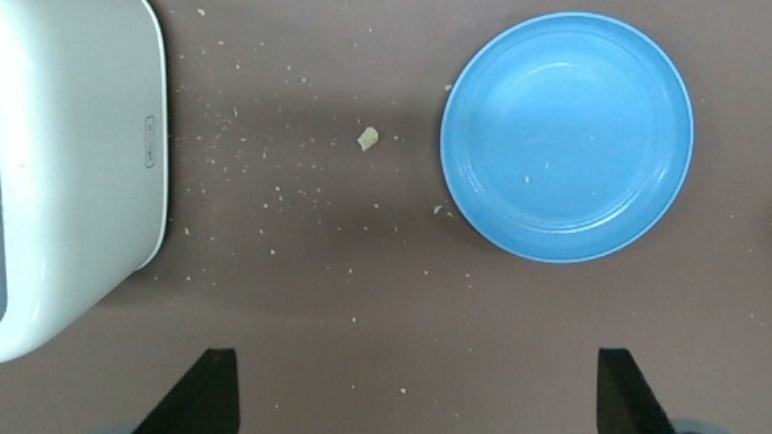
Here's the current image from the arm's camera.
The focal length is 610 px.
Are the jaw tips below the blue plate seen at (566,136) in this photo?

Yes.

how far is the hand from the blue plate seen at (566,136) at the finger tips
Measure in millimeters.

Distance is 342 millimeters.

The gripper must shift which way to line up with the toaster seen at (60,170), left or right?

Left.

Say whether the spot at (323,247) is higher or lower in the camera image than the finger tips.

In the camera image, the spot at (323,247) appears higher than the finger tips.

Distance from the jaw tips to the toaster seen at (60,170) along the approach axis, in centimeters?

16.6 centimeters in the pointing direction.

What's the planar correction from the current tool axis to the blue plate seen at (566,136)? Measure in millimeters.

Move 96 millimeters to the right and 30 millimeters up.

